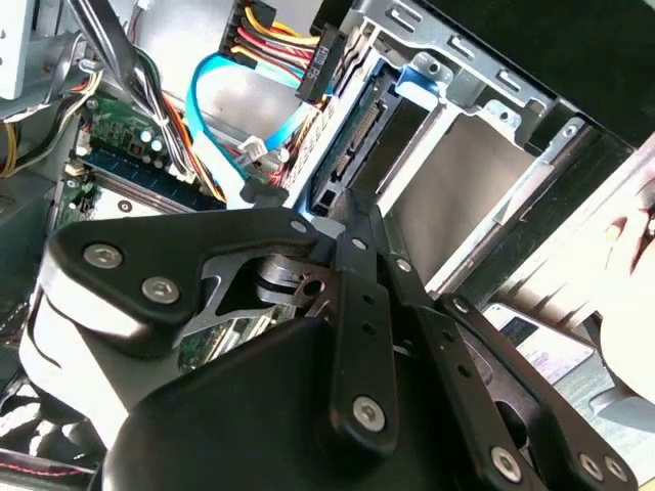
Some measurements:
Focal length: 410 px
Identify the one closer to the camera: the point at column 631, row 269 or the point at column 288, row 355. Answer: point at column 288, row 355
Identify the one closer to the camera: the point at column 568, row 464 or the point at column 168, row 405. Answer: point at column 168, row 405
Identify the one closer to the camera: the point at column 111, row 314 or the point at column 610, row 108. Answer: point at column 111, row 314
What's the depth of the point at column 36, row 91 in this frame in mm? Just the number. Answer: 224
